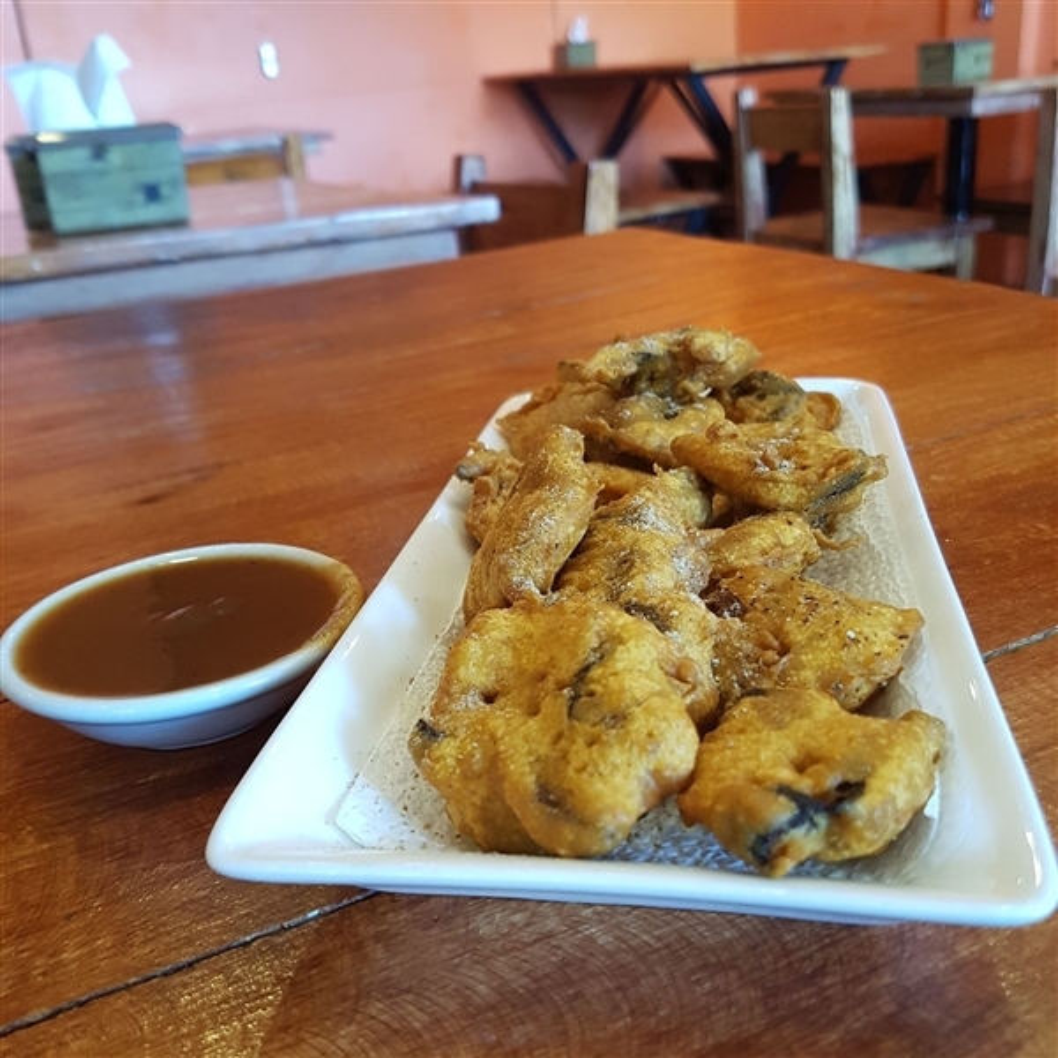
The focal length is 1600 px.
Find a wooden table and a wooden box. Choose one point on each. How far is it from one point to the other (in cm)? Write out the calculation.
Wooden table: at (676, 83), depth ≈ 411.8 cm
Wooden box: at (954, 62), depth ≈ 328.6 cm
Offset across the image ≈ 53.0 cm
Depth offset = 411.8 - 328.6 = 83.2 cm
Total distance = √(offset across the image² + depth offset²) = √(53.0² + 83.2²) = 98.6 cm
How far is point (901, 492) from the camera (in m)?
1.542
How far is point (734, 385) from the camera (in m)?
1.638
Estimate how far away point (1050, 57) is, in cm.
366.2
